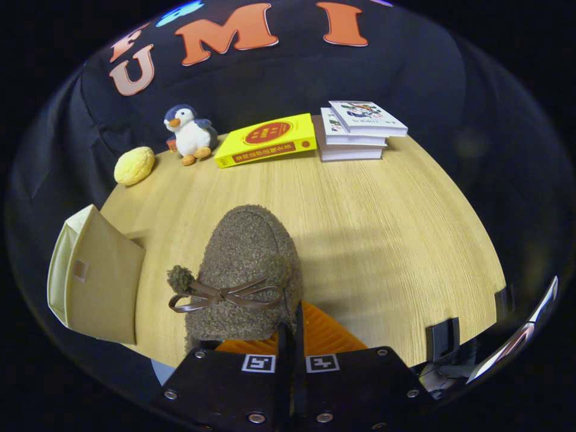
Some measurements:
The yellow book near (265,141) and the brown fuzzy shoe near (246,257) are 16in apart.
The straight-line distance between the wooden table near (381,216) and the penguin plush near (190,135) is 22in.
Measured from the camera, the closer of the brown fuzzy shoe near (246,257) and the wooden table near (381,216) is the brown fuzzy shoe.
